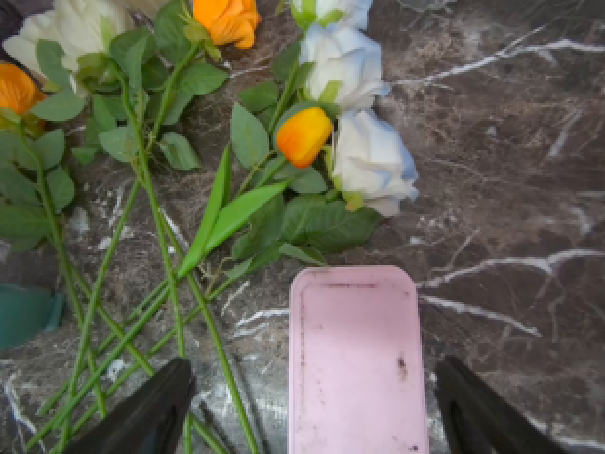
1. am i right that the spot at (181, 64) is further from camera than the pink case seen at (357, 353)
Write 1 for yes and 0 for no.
1
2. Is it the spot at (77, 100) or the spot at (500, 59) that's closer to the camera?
the spot at (500, 59)
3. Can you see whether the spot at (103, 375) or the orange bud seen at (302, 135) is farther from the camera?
the spot at (103, 375)
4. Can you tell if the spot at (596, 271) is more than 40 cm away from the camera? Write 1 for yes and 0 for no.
0
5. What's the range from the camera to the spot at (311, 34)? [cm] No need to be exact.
about 19 cm
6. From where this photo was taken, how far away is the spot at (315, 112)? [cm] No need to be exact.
about 20 cm
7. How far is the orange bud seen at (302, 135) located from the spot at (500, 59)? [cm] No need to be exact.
about 19 cm
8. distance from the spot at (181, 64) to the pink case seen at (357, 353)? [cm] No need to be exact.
about 29 cm
